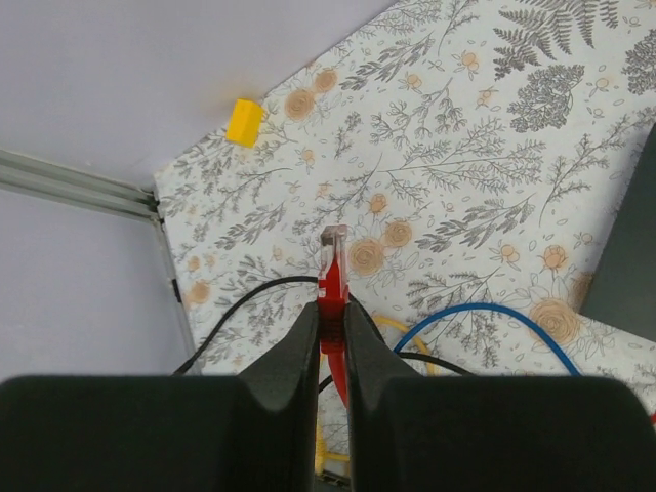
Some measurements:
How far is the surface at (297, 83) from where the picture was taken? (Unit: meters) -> 0.52 m from the camera.
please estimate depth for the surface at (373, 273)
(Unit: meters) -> Estimated at 0.44 m.
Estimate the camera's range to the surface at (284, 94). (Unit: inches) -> Roughly 21 in.
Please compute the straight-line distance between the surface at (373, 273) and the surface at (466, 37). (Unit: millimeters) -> Somewhere around 252 mm.
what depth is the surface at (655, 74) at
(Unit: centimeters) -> I'd say 35 cm.
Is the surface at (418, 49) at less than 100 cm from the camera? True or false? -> True
